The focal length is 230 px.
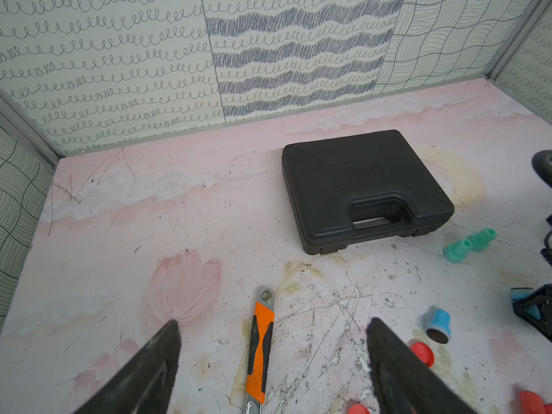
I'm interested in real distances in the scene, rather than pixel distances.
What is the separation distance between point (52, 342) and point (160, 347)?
14.53 inches

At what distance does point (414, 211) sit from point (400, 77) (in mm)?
465

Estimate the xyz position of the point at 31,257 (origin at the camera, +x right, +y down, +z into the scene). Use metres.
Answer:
(-0.395, 0.076, 0.373)

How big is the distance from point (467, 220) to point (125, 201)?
619 mm

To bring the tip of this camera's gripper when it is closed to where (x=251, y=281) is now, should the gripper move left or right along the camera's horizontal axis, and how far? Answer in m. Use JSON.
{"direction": "left", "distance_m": 0.036}

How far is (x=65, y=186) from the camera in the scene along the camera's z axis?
0.453m

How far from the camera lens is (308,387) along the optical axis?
28.6 centimetres

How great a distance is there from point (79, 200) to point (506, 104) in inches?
39.56

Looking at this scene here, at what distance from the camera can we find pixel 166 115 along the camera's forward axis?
525mm

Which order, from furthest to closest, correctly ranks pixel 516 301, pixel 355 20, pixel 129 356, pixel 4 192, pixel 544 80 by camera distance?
pixel 544 80
pixel 355 20
pixel 4 192
pixel 516 301
pixel 129 356

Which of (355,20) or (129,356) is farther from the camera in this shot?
(355,20)

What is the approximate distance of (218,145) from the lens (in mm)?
513

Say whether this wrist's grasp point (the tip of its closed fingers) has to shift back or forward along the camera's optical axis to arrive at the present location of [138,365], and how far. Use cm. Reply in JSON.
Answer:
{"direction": "back", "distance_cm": 2.5}

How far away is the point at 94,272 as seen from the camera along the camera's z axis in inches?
14.22

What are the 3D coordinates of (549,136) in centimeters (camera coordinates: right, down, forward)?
(62.0, -15.1, 52.8)

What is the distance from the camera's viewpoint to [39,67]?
399 millimetres

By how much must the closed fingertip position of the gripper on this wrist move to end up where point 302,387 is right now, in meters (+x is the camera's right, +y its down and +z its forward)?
(0.033, 0.155, 0.189)

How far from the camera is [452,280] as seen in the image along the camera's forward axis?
35.4 centimetres

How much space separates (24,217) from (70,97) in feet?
0.757

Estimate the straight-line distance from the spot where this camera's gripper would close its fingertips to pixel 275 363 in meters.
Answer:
0.244

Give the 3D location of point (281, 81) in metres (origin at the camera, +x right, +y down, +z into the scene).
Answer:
(0.013, -0.277, 0.541)

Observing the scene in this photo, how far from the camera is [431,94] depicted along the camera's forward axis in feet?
2.044

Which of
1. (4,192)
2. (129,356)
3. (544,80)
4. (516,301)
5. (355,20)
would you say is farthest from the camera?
(544,80)

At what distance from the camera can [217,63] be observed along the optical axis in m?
0.473

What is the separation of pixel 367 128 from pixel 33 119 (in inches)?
27.84

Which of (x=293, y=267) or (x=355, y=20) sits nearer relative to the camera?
(x=293, y=267)

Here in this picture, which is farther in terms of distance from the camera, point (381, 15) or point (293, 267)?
point (381, 15)
